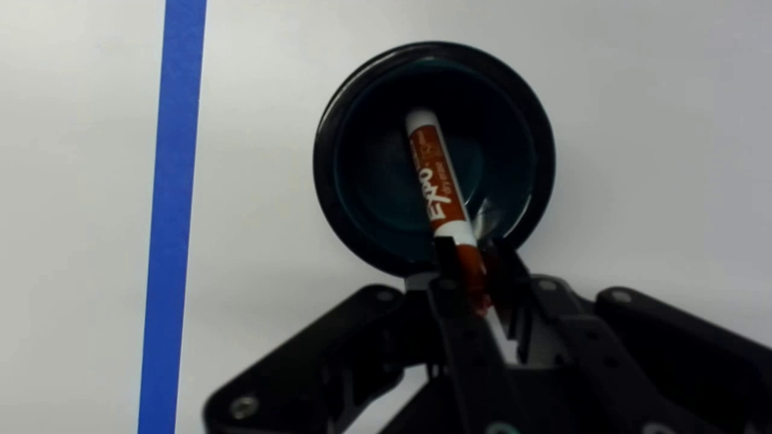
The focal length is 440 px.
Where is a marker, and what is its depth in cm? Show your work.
Pixel: (446, 208)
Edges: (428, 218), (465, 207)
Size in the image = √((465 - 428)² + (218 - 207)²) = 39 px
Real size ≈ 1.6 cm
Distance = focal length × real size / size in the image = 440 × 1.6 / 39 = 18.1 cm
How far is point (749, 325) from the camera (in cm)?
29.4
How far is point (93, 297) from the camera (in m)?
0.274
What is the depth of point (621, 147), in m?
0.276
